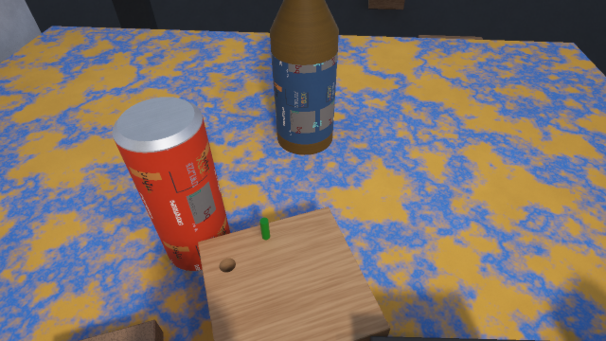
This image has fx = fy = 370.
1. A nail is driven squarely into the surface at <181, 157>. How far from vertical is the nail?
~90°.
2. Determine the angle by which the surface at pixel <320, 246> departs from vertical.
~90°.
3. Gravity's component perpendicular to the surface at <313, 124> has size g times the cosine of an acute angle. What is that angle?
~90°.
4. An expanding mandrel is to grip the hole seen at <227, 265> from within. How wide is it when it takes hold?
~0.011 m.
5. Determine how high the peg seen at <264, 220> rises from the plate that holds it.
~0.018 m.
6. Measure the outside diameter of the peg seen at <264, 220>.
~0.006 m.
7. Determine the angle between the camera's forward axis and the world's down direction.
~46°.
